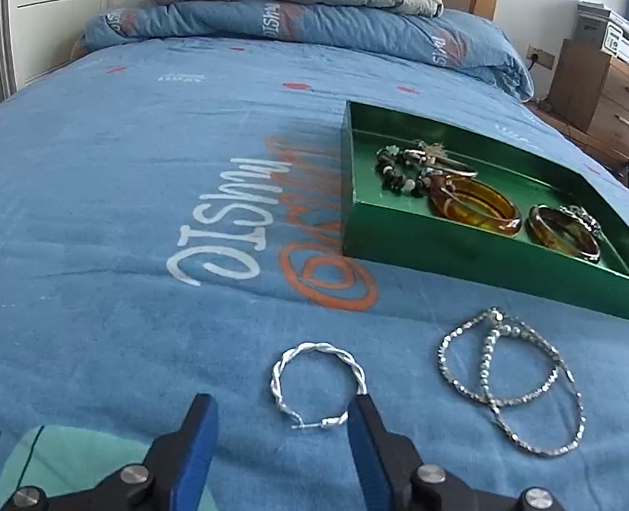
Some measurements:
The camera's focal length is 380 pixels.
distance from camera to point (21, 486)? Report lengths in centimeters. 8.9 cm
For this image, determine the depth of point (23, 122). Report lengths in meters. 0.388 m
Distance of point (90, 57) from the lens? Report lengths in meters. 0.844 m
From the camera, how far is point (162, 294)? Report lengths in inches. 6.7 in
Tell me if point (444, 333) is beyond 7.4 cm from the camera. Yes
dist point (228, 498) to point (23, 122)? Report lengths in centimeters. 54.8 cm
